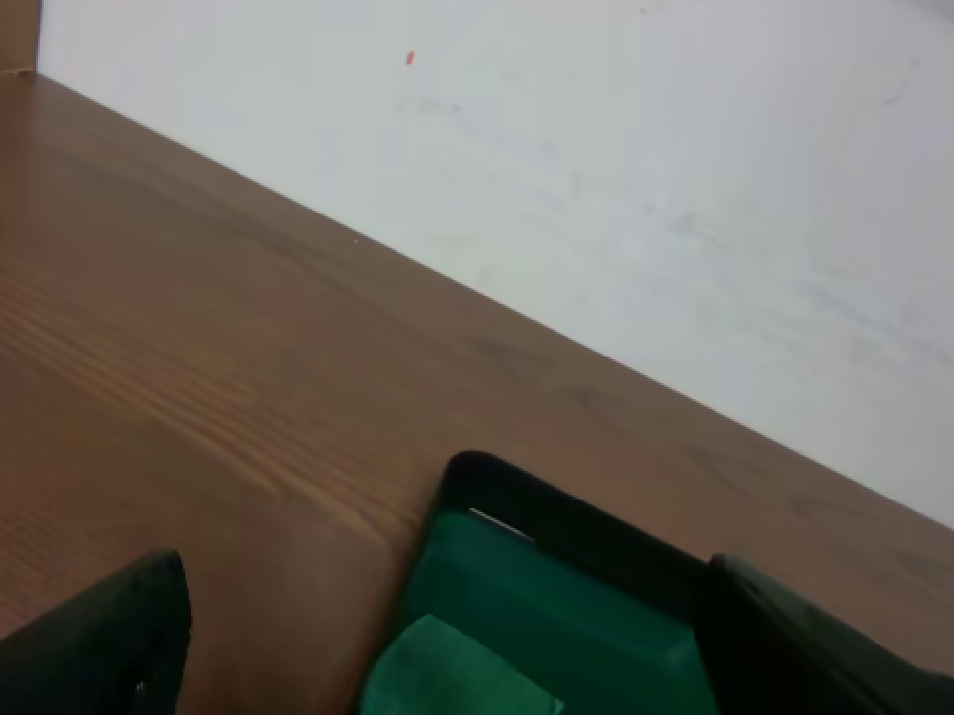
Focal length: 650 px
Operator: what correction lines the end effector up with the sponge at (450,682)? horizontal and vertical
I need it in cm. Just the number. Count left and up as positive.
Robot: (-0.3, -14.5)
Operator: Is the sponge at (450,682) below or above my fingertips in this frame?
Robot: below
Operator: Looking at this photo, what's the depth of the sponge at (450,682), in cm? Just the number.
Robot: 24.3
